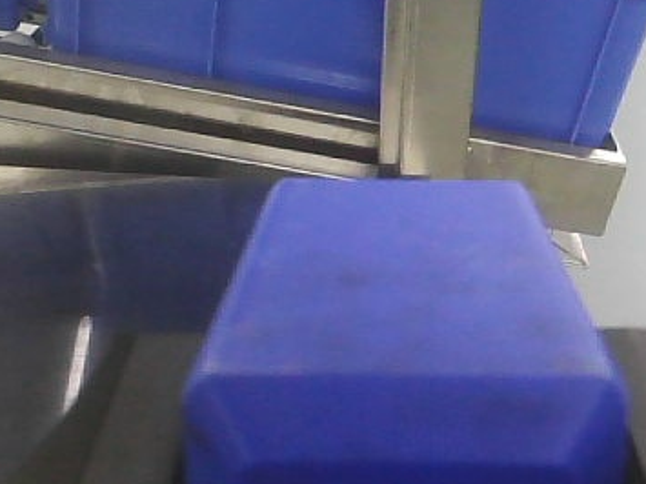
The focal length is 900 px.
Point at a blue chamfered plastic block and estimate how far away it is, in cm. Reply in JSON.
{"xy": [406, 395], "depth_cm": 8.0}
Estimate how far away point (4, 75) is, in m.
0.66
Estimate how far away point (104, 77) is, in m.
0.66
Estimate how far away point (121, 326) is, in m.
0.48
